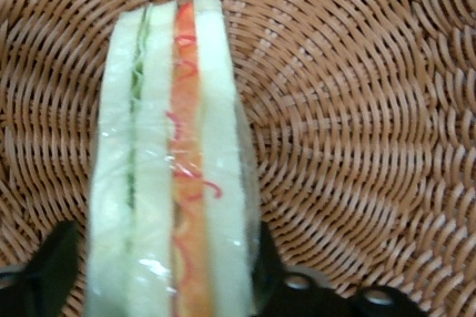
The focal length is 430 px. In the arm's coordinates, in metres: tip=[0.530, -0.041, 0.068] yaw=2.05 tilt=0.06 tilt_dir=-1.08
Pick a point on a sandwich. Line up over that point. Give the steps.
Sandwich: at (173, 151)
Spot straight below the gripper: (165, 238)
Offset right in the picture ≈ 0.006 m
Offset up in the picture ≈ 0.040 m
Picture right, in the arm's axes = (cos(yaw), sin(yaw)) = (cos(2.05), sin(2.05)) = (-0.461, 0.887)
Picture up, in the arm's axes = (-sin(yaw), cos(yaw)) = (-0.887, -0.461)
Move = offset right * picture right + offset up * picture up = 0.006 * (-0.461, 0.887) + 0.040 * (-0.887, -0.461) = (-0.038, -0.013) m
New position = tip + move = (0.530, -0.041) + (-0.038, -0.013) = (0.492, -0.054) m
Distance to move = sqrt((-0.038)^2 + (-0.013)^2) = 0.040 m
Lined up to begin with (within 0.02 m)? 0.040 >= 0.02, so no
